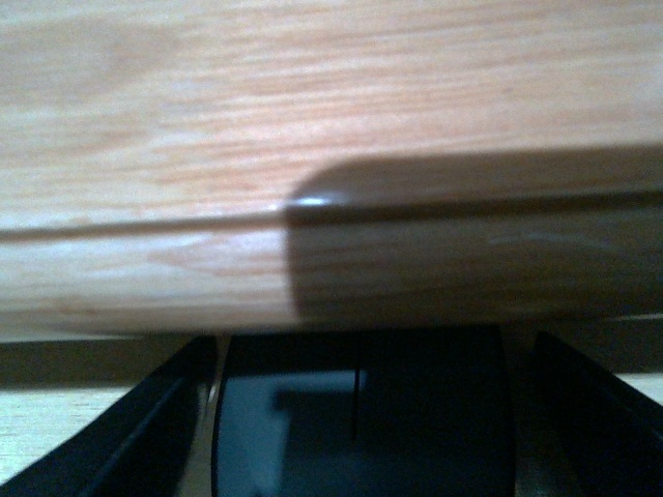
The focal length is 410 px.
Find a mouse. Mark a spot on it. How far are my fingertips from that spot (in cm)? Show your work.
Where the fingertips would meet: pixel (364, 346), depth ≈ 10.0 cm
Mouse: pixel (376, 413), depth ≈ 8.0 cm
Forward = object depth − fingertip depth = 8.0 − 10.0 = -2.0 cm
Right of the fingertips ≈ 0.1 cm
Down from the fingertips ≈ 0.9 cm
Distance = √(forward² + right² + down²) = √((-2.0)² + 0.1² + 0.9²) = 2.2 cm
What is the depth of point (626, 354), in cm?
10.2
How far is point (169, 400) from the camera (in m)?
0.076
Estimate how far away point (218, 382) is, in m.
0.105
